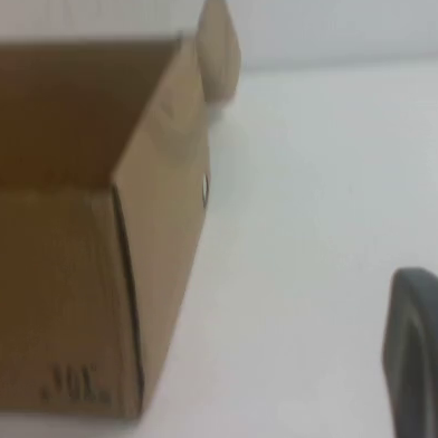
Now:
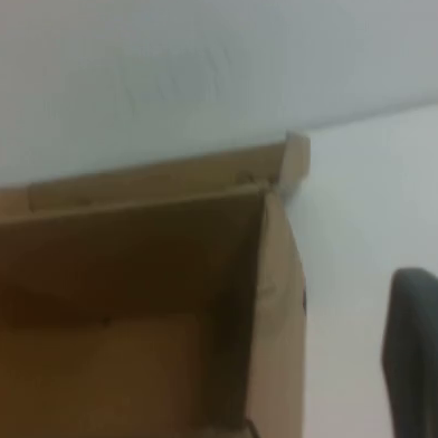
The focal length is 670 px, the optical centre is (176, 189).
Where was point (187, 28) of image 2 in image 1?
out of view
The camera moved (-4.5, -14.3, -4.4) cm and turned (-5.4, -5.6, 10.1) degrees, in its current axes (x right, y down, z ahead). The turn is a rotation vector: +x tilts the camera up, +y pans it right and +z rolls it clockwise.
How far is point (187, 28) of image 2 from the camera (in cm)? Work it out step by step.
Match in image 1: out of view, so can't triangulate
Estimated depth ≈ 69.2 cm
